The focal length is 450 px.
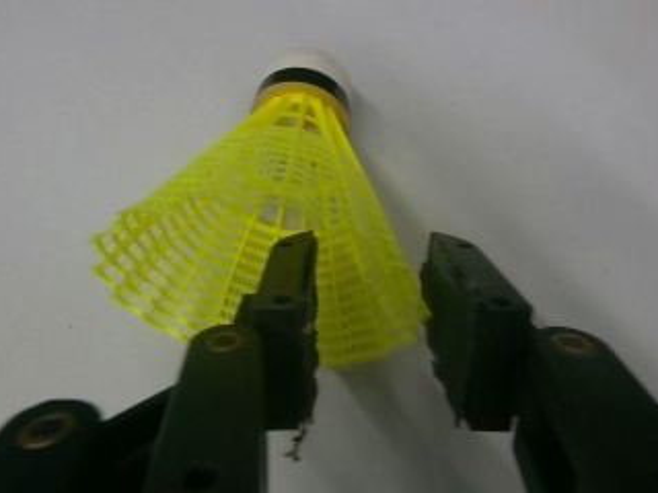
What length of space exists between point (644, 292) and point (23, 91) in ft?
0.630

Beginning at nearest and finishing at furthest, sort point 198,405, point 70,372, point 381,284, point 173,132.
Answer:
point 198,405 → point 381,284 → point 70,372 → point 173,132

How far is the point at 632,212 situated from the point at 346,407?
94mm

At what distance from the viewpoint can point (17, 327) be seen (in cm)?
11.7

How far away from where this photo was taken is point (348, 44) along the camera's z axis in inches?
5.68

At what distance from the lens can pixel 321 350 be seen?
10.0 cm

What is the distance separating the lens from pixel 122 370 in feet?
0.371

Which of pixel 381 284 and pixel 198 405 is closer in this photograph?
pixel 198 405

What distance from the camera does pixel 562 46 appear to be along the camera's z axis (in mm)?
142

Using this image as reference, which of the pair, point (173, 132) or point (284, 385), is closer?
point (284, 385)

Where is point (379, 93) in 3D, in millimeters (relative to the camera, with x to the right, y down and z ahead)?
(16, -47, 138)

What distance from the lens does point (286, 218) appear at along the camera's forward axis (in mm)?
107

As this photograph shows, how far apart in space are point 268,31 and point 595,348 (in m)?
0.132

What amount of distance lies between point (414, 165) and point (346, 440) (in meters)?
0.076

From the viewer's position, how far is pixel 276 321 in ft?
0.222

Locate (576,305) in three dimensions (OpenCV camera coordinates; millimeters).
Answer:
(64, 15, 115)

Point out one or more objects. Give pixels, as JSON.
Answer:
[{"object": "yellow shuttlecock", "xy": [276, 235]}]

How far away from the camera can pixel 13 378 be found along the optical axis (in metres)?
0.113
